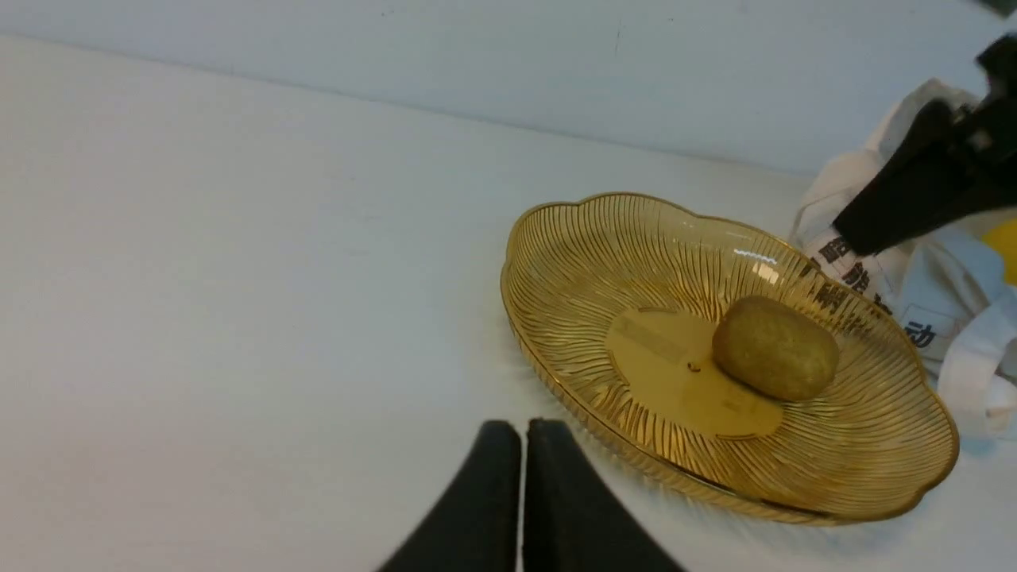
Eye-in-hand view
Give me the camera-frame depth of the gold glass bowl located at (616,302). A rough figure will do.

439 mm

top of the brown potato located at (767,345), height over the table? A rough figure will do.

48 mm

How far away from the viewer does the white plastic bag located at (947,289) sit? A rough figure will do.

452 mm

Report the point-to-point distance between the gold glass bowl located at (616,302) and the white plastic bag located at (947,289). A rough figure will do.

210 mm

